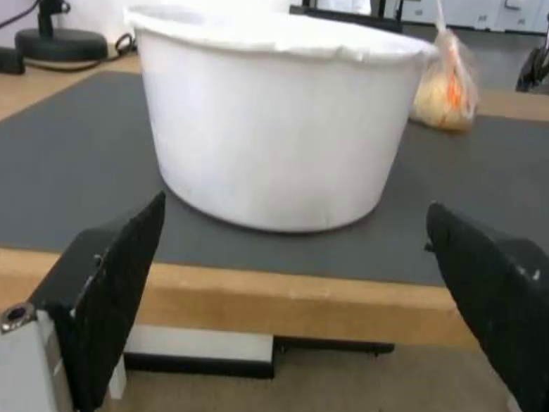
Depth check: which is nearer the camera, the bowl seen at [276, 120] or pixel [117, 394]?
the bowl seen at [276, 120]
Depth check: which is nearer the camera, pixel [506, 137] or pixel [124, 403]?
pixel [506, 137]
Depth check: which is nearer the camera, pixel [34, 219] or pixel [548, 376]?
pixel [548, 376]
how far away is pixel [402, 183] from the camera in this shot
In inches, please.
12.2 inches
